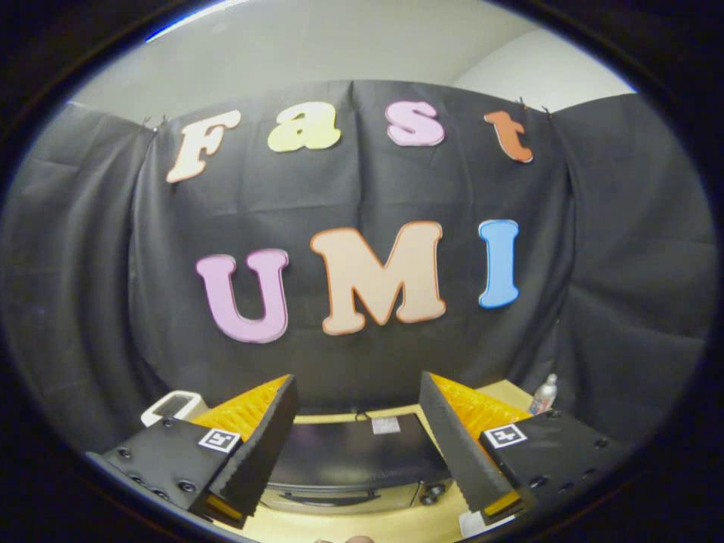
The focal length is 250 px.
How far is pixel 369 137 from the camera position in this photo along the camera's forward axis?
2.082ft

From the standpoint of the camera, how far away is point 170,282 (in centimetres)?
60.8

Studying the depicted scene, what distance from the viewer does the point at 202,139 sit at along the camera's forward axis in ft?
2.012

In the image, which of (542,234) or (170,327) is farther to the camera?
(542,234)

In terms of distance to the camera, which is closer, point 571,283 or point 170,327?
point 170,327

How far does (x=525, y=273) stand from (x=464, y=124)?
2.046ft

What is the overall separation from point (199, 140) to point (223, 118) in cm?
12.9

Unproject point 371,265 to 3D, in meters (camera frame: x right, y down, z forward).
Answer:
(0.024, -0.019, 0.633)

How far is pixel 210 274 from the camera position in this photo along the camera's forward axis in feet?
2.031

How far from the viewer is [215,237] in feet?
2.037

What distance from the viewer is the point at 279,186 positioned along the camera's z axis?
2.055 ft

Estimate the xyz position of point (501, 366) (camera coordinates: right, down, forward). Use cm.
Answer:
(48.9, 37.8, 70.5)

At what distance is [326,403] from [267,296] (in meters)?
0.422

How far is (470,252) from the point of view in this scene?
0.664 metres

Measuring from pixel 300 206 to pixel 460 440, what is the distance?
657 millimetres

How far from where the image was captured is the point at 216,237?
2.037 ft
